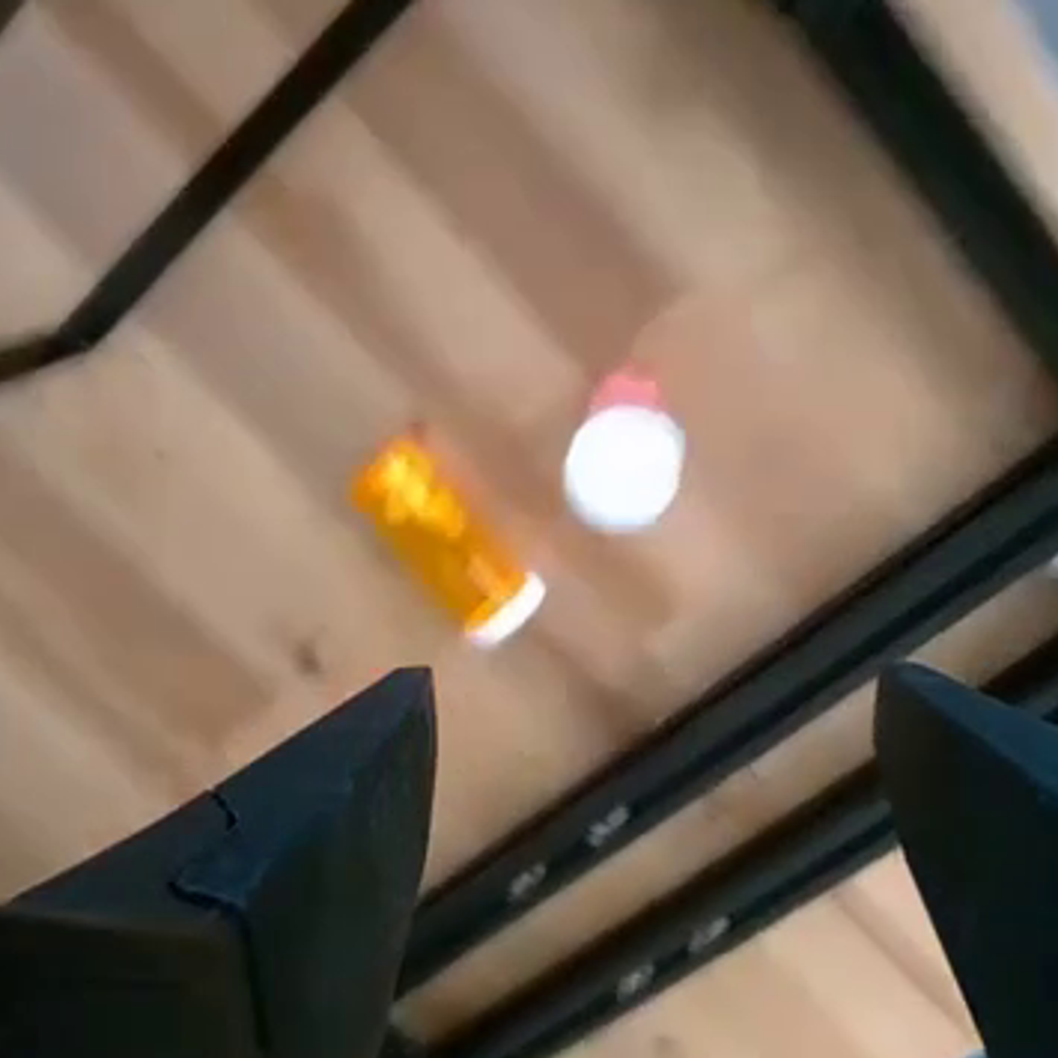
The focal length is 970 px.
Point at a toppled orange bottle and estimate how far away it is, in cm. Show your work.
Position in the image: (436, 537)
Opposite edges: (378, 452), (517, 631)
Size in pixels = √((517 - 378)² + (631 - 452)²) = 227 px
Real size ≈ 6.7 cm
Depth = focal length × real size / size in pixels = 970 × 6.7 / 227 = 28.6 cm
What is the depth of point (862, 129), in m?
0.255
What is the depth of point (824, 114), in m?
0.255
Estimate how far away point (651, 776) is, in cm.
31.4
